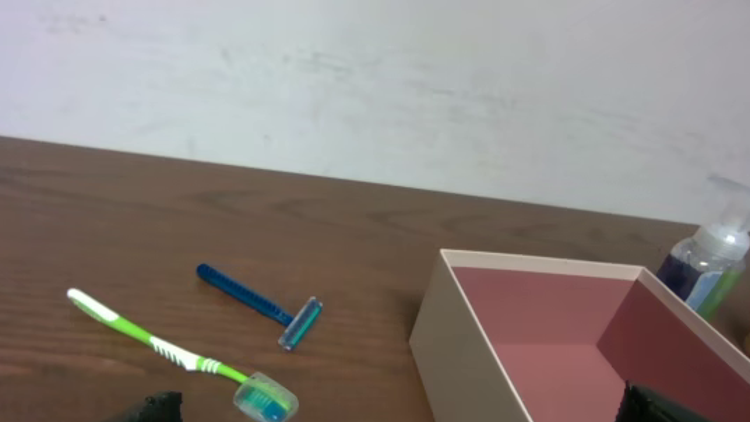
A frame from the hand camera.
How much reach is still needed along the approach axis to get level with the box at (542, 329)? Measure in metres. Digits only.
0.266

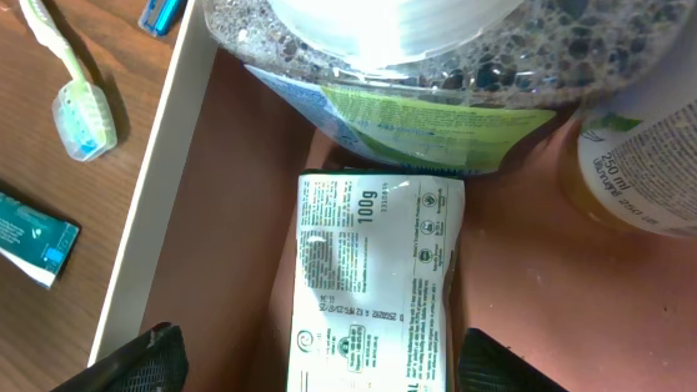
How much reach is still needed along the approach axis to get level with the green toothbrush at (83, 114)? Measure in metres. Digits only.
0.124

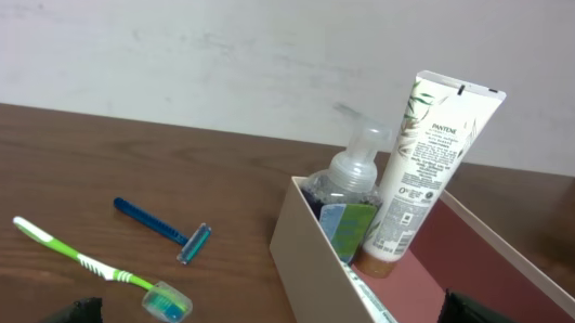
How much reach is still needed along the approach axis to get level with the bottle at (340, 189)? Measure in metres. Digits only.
0.206

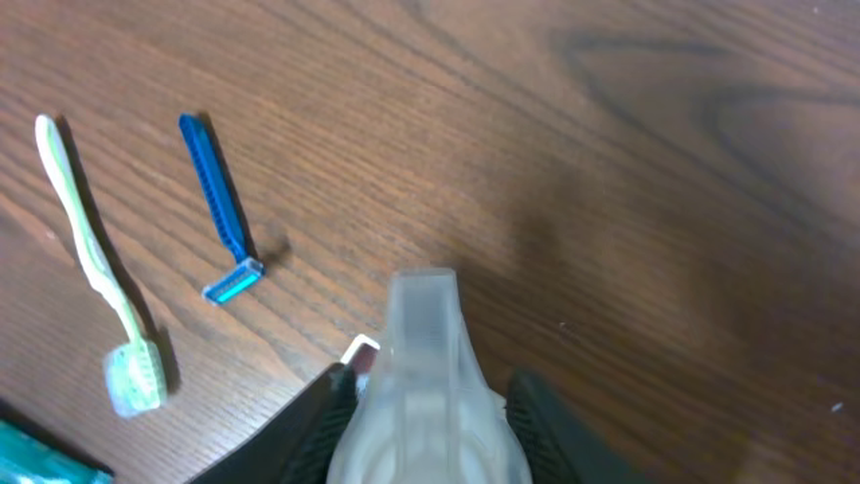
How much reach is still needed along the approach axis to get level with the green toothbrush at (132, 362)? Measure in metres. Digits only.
0.108

